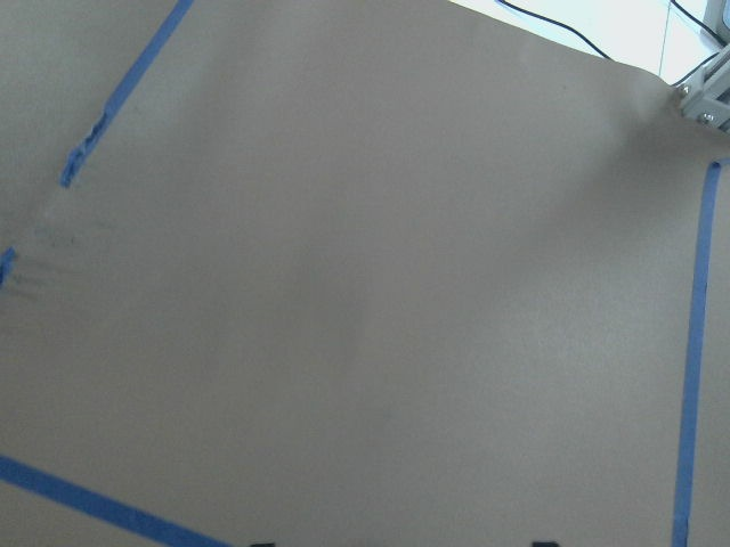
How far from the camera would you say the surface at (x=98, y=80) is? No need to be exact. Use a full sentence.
The camera is separated from the surface at (x=98, y=80) by 34 cm.
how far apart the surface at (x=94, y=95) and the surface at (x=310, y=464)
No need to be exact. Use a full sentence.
The distance of the surface at (x=94, y=95) from the surface at (x=310, y=464) is about 27 cm.
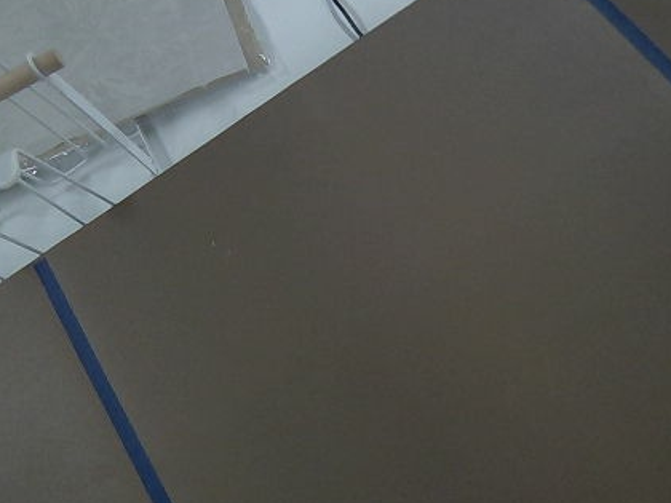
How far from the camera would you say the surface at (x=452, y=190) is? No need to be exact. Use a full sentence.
The camera is separated from the surface at (x=452, y=190) by 44 cm.
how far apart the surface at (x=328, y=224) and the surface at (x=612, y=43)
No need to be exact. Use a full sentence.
The distance of the surface at (x=328, y=224) from the surface at (x=612, y=43) is about 20 cm.
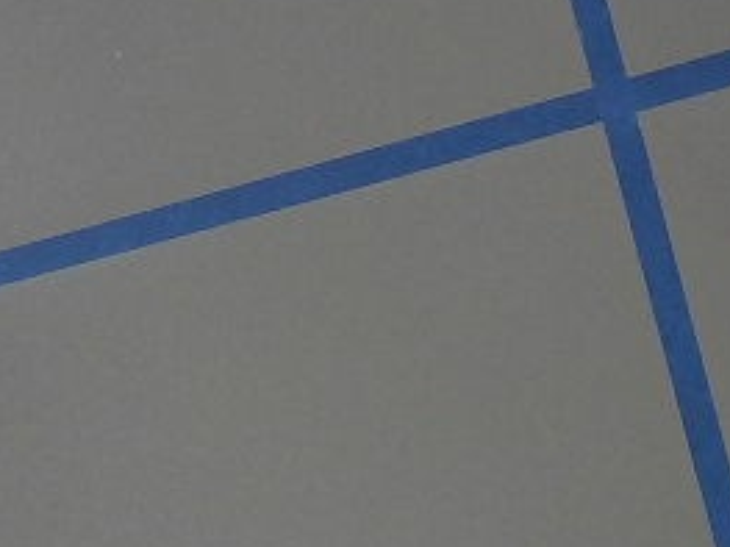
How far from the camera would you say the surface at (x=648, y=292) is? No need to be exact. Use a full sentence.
The camera is separated from the surface at (x=648, y=292) by 36 cm.
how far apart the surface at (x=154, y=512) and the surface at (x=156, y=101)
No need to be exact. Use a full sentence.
The distance of the surface at (x=154, y=512) from the surface at (x=156, y=101) is about 12 cm.
